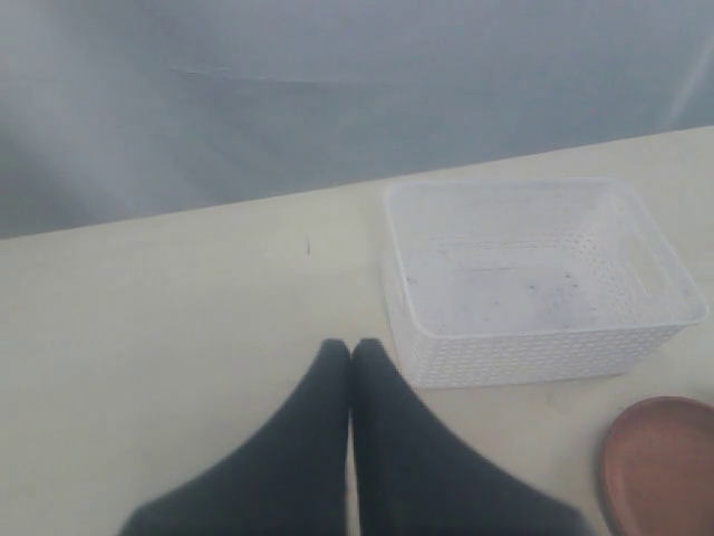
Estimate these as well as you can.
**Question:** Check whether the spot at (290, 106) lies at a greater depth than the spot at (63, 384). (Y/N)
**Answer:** Y

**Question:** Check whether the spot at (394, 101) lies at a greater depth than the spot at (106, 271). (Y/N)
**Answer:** Y

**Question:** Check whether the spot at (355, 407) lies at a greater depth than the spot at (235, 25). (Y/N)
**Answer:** N

